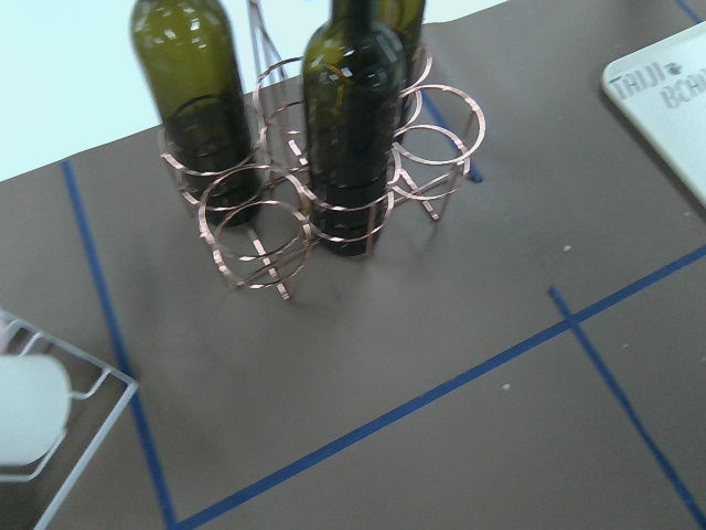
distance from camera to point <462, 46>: 638 millimetres.
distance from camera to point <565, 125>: 596 millimetres.
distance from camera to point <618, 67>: 628 millimetres.
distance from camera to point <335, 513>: 428 millimetres.
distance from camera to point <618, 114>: 606 millimetres.
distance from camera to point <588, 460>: 452 millimetres.
